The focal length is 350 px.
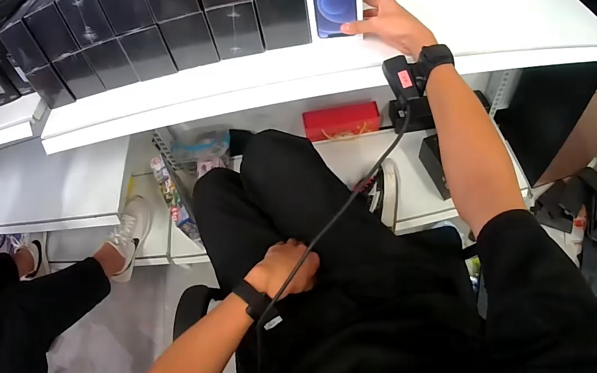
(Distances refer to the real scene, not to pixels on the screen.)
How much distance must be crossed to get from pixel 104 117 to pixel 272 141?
310 millimetres

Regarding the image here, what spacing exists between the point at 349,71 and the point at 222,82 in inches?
7.31

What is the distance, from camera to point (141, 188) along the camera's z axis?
1170 millimetres

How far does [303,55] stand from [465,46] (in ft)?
1.02

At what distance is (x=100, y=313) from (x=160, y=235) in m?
0.50

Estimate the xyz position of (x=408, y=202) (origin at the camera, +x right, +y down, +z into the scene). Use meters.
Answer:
(0.348, 0.053, 1.061)

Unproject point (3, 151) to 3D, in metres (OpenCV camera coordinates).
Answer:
(-1.024, -0.084, 0.872)

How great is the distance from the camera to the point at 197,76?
50.2 cm

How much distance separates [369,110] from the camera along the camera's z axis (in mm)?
1111

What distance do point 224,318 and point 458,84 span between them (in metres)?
0.39

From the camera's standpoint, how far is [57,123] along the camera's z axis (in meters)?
0.51

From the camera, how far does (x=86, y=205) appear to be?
81.4cm

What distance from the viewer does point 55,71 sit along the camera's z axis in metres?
0.48

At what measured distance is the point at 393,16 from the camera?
0.44 m

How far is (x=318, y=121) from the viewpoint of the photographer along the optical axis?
1156 mm

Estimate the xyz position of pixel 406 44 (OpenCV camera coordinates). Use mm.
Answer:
(152, -197, 440)

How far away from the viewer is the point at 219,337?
0.39 metres
